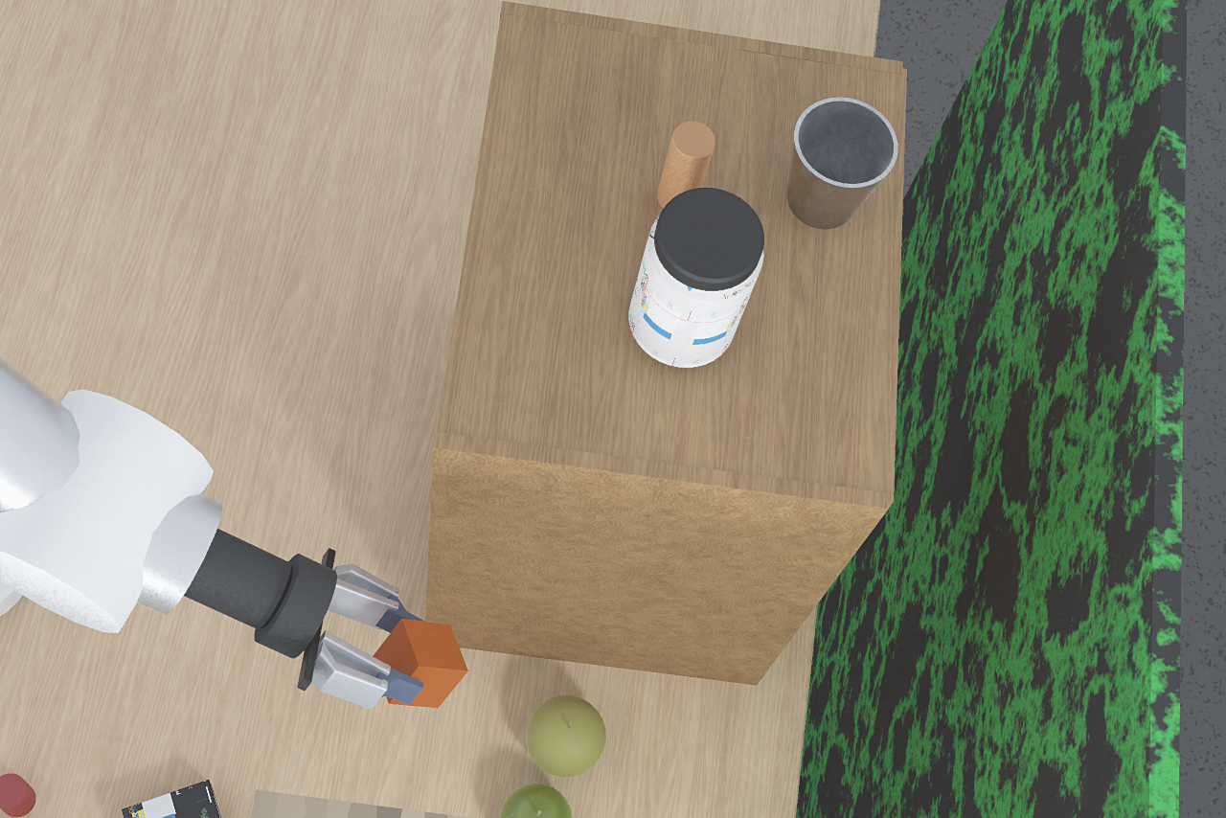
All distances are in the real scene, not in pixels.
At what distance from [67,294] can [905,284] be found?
41.74 inches

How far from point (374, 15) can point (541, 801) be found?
34.06 inches

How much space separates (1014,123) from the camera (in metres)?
1.792

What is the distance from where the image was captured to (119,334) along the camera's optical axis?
1.648 metres

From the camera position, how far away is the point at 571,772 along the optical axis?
1486 millimetres

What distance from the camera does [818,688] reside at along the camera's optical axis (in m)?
2.286

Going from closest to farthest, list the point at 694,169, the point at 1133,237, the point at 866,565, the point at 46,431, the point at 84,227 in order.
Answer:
1. the point at 46,431
2. the point at 694,169
3. the point at 1133,237
4. the point at 84,227
5. the point at 866,565

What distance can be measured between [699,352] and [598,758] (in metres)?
0.489

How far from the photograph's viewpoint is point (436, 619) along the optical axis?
148.8cm

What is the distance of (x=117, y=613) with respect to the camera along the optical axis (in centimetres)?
105.5

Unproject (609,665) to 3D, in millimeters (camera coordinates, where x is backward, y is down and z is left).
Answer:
(-1566, 235, 3)

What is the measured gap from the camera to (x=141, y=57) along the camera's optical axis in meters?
1.776

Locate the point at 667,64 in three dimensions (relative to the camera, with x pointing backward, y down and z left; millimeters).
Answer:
(-1282, -258, -41)

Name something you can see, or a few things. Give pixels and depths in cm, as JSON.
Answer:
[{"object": "cup", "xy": [839, 155], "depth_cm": 124.0}, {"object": "cylinder", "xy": [686, 160], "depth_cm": 116.5}]

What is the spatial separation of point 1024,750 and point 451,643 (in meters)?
0.504

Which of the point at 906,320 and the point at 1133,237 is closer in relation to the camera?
the point at 1133,237

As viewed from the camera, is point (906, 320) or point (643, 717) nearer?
point (643, 717)

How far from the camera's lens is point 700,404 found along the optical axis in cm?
117.1
